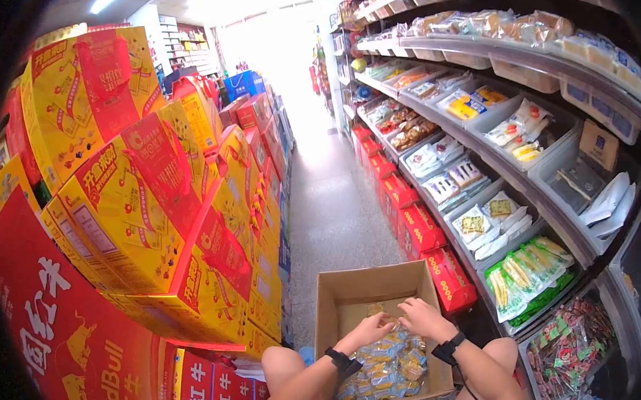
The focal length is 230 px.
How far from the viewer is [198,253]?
18.44 inches

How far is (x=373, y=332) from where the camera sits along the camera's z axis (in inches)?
18.34

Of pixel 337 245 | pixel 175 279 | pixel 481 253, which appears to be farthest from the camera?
pixel 337 245

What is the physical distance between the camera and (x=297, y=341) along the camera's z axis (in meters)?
0.954

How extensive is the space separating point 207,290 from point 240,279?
0.177 m

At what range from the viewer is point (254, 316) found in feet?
2.176

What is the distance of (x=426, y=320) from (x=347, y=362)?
211 millimetres

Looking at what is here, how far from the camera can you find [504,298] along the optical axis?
0.411m

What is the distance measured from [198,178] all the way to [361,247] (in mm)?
1015

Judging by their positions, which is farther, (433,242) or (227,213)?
(433,242)

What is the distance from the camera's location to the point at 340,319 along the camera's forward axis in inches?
39.01

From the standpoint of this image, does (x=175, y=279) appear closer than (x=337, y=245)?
Yes

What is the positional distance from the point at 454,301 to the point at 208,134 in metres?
1.086

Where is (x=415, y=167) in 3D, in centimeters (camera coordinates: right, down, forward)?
(43.3, -15.1, 97.3)

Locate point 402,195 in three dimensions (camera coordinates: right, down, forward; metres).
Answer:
(0.420, -0.025, 1.113)

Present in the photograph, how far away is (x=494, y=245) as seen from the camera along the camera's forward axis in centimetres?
53.2

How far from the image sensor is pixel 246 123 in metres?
1.446

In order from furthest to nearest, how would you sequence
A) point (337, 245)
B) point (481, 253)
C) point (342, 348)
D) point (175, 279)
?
1. point (337, 245)
2. point (481, 253)
3. point (342, 348)
4. point (175, 279)

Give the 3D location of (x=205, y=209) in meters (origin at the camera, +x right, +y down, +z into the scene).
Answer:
(-0.315, 0.024, 0.566)

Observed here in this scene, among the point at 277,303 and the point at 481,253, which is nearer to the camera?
the point at 481,253

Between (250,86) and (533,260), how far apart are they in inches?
86.15

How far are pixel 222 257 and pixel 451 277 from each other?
31.35 inches

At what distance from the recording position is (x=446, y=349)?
0.366 meters
